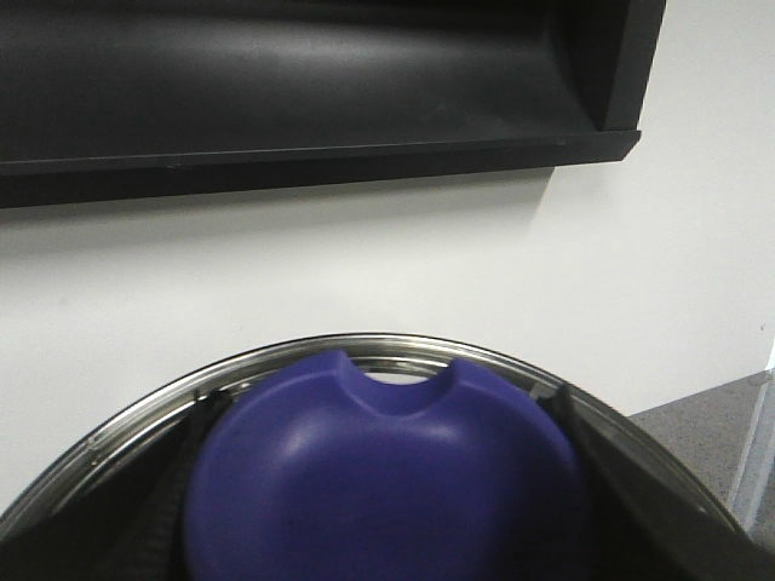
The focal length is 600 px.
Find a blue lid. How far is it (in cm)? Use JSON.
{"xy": [337, 475], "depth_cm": 8.7}
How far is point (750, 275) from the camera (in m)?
0.658
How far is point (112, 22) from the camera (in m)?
0.281
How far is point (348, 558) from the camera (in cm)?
8.2
